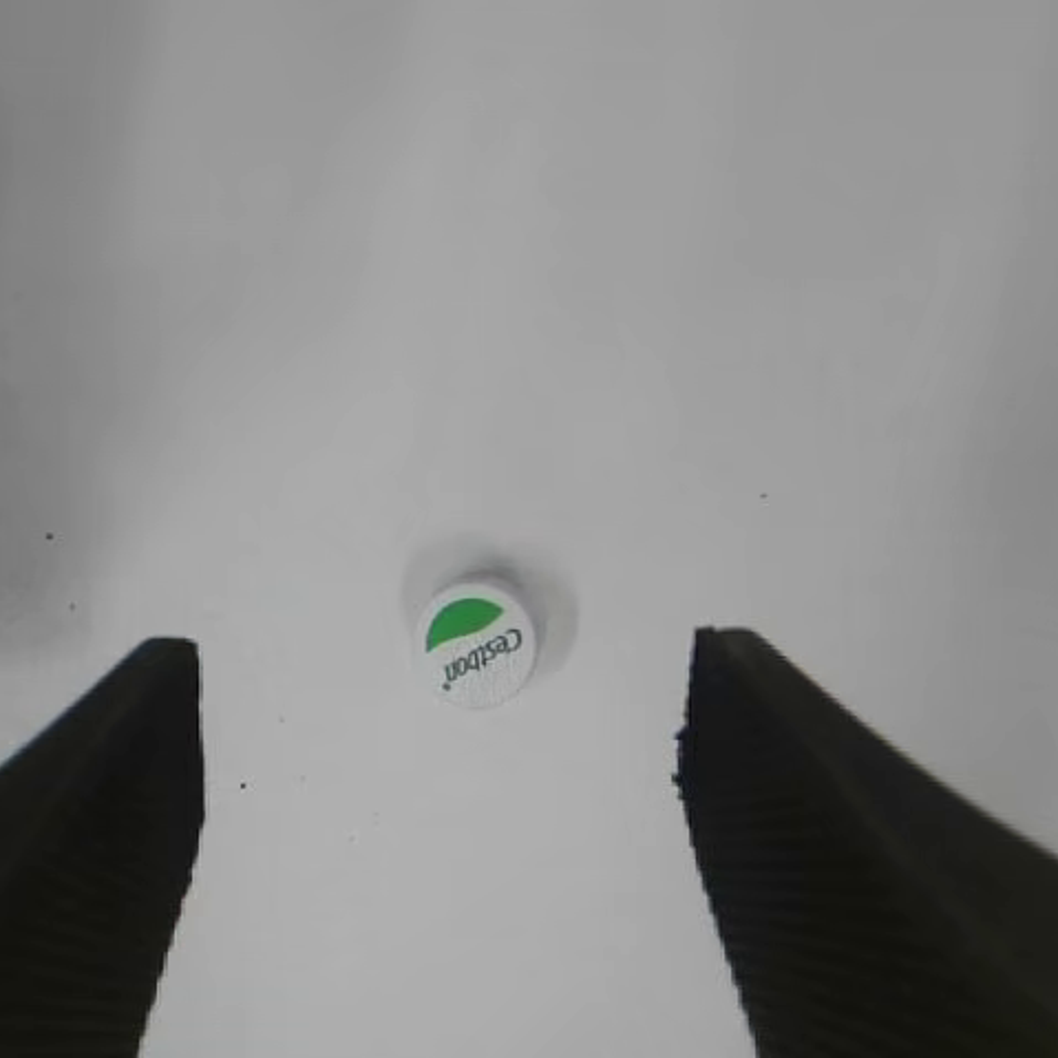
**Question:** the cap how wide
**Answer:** 2.9 centimetres

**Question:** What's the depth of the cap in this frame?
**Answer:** 27.6 centimetres

